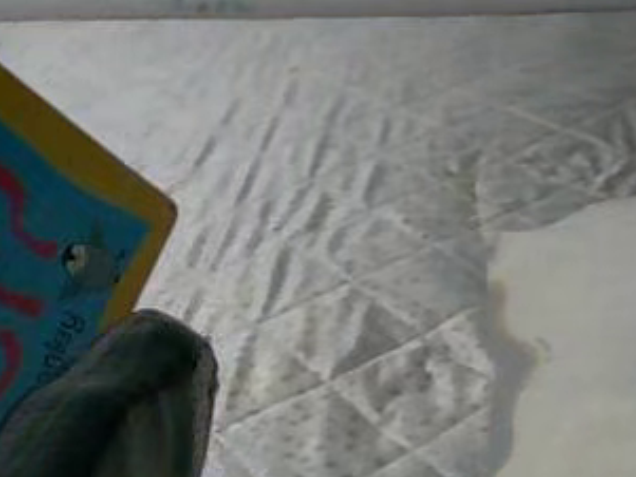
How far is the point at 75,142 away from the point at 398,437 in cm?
39.7

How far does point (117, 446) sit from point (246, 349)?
635 mm

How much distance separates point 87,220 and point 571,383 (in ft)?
0.899

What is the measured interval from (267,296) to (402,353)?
14.7 centimetres

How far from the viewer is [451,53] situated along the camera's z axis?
1232 millimetres

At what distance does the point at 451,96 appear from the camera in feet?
3.615

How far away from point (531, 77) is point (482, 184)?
0.976 feet

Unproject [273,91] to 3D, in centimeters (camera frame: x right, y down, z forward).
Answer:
(-5.5, -19.0, 116.8)

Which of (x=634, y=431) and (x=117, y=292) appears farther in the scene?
(x=634, y=431)

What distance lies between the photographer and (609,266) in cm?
51.2

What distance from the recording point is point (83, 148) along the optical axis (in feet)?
0.867

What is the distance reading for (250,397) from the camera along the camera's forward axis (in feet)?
2.135

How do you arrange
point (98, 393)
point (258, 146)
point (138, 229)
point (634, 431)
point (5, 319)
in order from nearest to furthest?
point (98, 393), point (5, 319), point (138, 229), point (634, 431), point (258, 146)

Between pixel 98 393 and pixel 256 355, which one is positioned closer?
pixel 98 393

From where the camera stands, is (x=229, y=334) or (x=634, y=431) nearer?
(x=634, y=431)

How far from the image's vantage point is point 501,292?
615 mm

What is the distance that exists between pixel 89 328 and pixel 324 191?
655mm

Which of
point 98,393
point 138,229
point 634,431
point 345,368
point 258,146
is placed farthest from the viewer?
point 258,146

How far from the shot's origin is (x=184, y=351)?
0.092 metres

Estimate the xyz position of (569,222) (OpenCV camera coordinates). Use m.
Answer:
(0.189, -0.012, 0.632)

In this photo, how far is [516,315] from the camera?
556 millimetres

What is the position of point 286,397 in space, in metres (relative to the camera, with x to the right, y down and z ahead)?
(-0.024, 0.121, 0.647)

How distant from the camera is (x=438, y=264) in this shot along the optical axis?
2.563 feet
